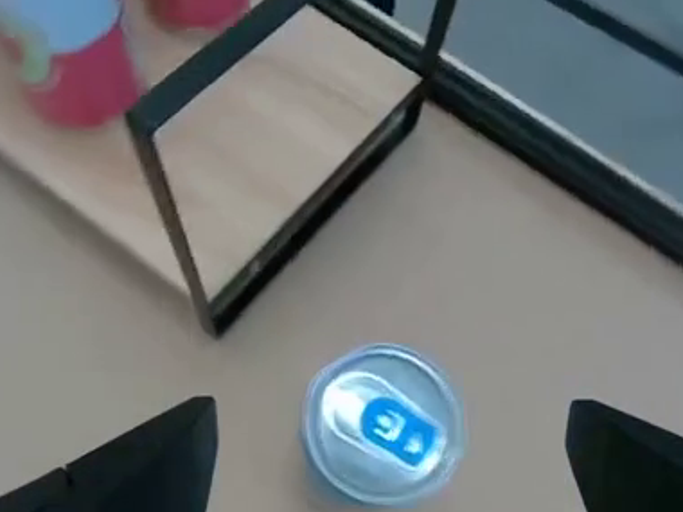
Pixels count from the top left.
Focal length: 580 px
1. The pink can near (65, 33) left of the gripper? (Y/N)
Y
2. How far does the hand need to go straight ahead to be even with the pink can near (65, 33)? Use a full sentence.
Along where the gripper points, the separation between its tips and the pink can near (65, 33) is 0.191m.
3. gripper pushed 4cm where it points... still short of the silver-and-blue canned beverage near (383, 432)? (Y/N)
Y
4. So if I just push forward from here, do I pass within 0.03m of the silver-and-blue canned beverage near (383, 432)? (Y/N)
N
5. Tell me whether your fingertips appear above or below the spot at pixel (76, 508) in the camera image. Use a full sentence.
In the camera image, the fingertips are above the spot at pixel (76, 508).
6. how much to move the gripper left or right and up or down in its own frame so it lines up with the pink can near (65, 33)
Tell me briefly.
The gripper should go 0.135m left and 0.087m up.
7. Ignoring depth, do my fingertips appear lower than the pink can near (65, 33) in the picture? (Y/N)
Y.
